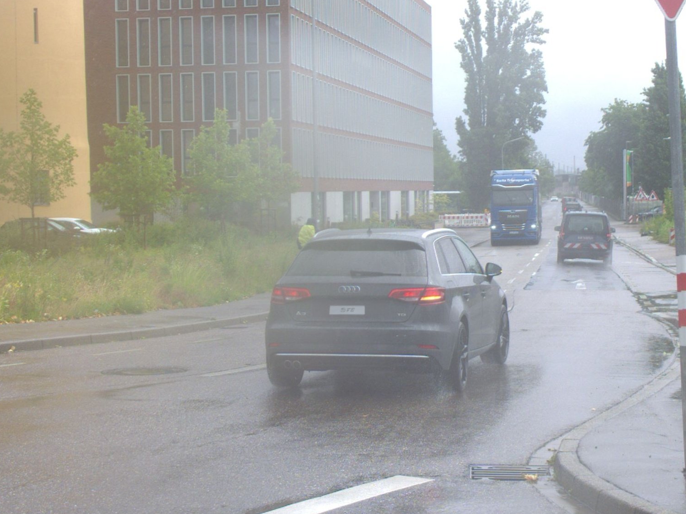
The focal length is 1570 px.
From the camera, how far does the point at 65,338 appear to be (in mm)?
19664

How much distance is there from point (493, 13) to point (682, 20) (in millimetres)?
1041

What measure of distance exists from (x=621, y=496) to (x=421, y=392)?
16.0 feet

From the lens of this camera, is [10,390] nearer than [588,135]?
No

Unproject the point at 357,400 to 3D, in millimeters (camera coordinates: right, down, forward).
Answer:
(120, 1179, 13000)

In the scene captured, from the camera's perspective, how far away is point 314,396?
517 inches

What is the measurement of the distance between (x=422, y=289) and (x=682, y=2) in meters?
4.90

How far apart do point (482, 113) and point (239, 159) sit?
5838cm

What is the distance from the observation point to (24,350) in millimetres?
18401

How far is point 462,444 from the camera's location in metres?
10.5

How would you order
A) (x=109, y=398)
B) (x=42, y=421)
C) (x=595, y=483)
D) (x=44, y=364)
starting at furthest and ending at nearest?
1. (x=44, y=364)
2. (x=109, y=398)
3. (x=42, y=421)
4. (x=595, y=483)

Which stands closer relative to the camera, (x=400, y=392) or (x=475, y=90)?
(x=475, y=90)

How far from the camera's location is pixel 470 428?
11126 mm

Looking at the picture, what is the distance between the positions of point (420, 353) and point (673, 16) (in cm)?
475

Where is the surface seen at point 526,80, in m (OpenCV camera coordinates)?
(1.03, -0.98, 8.77)

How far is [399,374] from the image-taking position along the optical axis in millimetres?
12938

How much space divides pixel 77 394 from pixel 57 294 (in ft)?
35.9

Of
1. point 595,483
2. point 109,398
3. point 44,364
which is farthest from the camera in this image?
point 44,364

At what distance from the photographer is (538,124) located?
8.73 m

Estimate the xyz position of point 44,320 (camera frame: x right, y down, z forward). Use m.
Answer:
(-4.27, 0.90, 22.52)

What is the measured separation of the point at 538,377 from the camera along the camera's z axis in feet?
28.8

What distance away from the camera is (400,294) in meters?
13.0

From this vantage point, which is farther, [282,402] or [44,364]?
[44,364]
